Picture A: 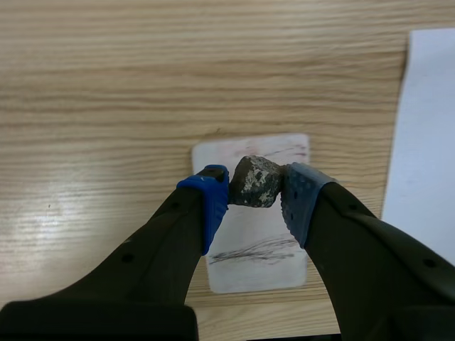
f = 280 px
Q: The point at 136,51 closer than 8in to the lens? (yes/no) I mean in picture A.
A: yes
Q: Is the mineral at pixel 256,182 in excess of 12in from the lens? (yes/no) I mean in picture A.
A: no
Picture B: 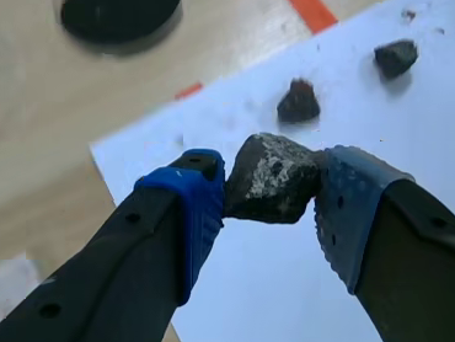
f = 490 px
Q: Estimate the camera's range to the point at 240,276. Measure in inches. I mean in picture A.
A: 6.8
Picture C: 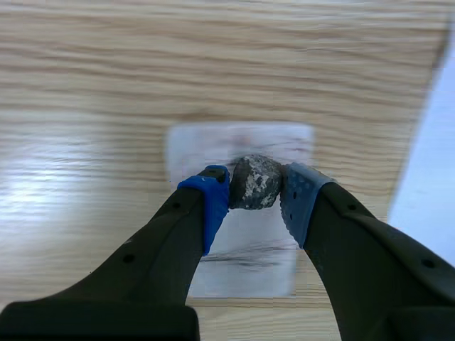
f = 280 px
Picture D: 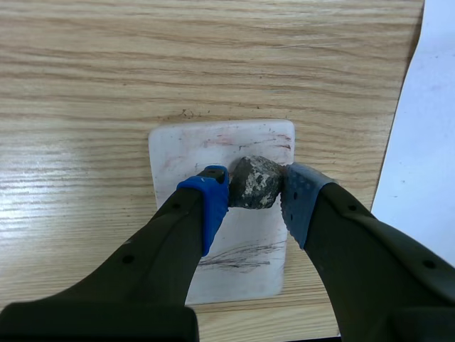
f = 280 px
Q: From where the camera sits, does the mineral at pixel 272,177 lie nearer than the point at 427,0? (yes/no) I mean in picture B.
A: yes
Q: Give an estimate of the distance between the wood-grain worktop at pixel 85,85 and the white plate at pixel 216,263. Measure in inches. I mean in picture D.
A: 4.0
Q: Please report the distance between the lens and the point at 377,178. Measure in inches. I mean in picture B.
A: 4.4
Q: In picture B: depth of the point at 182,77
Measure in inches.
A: 12.1
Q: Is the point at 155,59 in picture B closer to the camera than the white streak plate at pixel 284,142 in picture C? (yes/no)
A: no
